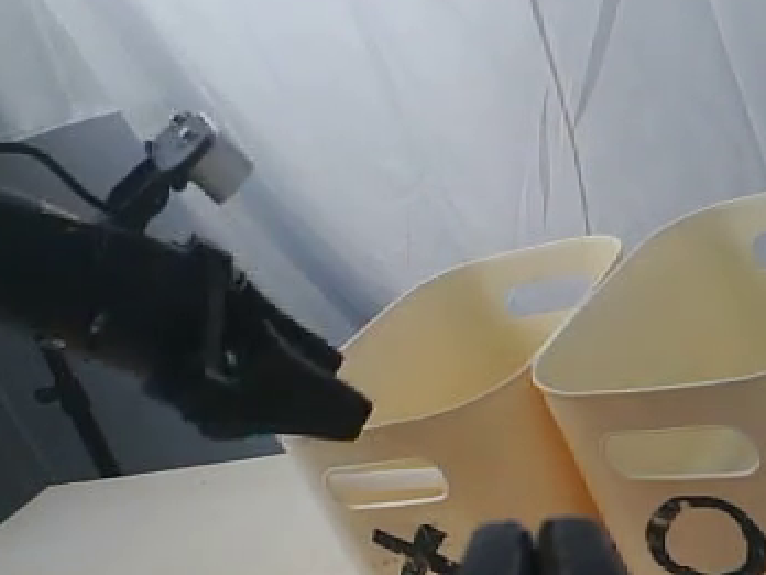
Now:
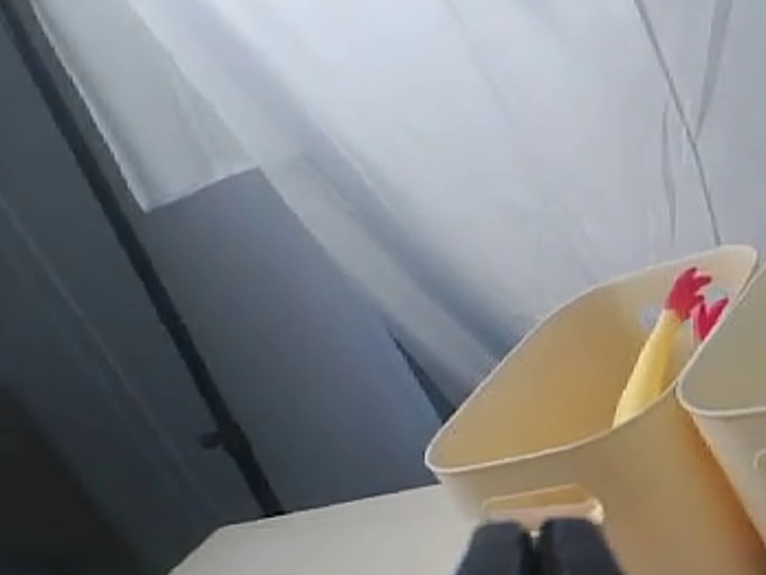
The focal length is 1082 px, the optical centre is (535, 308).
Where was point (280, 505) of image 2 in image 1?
[117, 467]
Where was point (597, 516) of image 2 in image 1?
[443, 489]
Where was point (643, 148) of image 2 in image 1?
[521, 131]
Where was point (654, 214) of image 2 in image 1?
[527, 198]
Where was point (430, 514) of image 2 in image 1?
[273, 482]
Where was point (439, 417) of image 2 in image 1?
hidden
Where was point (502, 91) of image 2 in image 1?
[384, 59]
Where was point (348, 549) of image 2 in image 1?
[186, 514]
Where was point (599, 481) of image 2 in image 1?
[447, 455]
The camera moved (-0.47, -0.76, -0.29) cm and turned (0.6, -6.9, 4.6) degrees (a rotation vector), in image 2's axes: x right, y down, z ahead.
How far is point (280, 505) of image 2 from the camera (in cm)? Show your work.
Match in image 1: (117, 467)
Lens distortion: small
With the camera's turn undone = (117, 467) rotated by (-0.6, 6.9, -4.6) degrees = (274, 499)
Disparity in x = 274 − 280 = -6 px, too small to triangulate
Depth by eye ≈ 133.1 cm
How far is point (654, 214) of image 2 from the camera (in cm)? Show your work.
Match in image 1: (527, 198)
Lens distortion: small
With the camera's turn undone = (527, 198) rotated by (-0.6, 6.9, -4.6) degrees = (649, 205)
Disparity in y = 205 − 214 = -9 px, too small to triangulate
Depth by eye ≈ 97.4 cm
